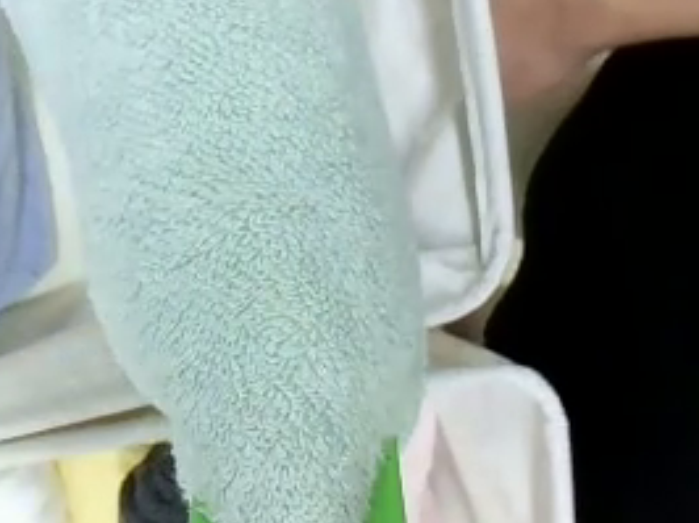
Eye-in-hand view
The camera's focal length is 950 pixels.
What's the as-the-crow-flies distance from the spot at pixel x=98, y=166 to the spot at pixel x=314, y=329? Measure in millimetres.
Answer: 44 mm
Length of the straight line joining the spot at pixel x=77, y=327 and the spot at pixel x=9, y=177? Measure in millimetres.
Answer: 61 mm
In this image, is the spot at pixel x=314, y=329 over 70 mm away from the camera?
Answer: Yes
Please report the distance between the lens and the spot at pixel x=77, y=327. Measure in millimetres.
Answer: 336 mm
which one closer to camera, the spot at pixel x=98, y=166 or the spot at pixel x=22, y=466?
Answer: The spot at pixel x=98, y=166
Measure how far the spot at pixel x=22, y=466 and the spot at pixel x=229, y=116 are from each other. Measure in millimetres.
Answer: 200 mm
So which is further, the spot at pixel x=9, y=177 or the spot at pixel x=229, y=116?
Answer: The spot at pixel x=9, y=177
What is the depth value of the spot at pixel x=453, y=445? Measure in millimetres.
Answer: 404 mm
